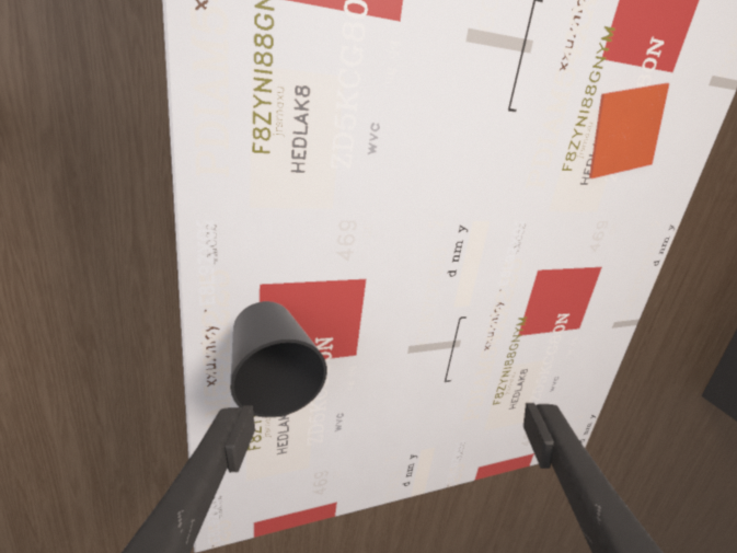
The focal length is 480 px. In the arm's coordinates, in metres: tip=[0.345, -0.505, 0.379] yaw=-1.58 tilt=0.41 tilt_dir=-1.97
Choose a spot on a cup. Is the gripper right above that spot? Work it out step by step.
Cup: at (276, 366)
Going straight down, the gripper lands at: (231, 136)
Offset right in the image: about 0.005 m
Offset up in the image: about -0.210 m
Image right, in the arm's axes = (cos(yaw), sin(yaw)) = (cos(-1.58), sin(-1.58)) = (-0.009, -1.000)
Image up, in the arm's axes = (-sin(yaw), cos(yaw)) = (1.000, -0.009)
Move = offset right * image right + offset up * image up = 0.005 * (-0.009, -1.000) + (-0.210) * (1.000, -0.009) = (-0.210, -0.003) m
Goal = tip + move = (0.345, -0.505) + (-0.210, -0.003) = (0.135, -0.508) m
Length of the move = sqrt((-0.210)^2 + (-0.003)^2) = 0.210 m
Lined up (within 0.02 m)? 0.210 >= 0.02, so no
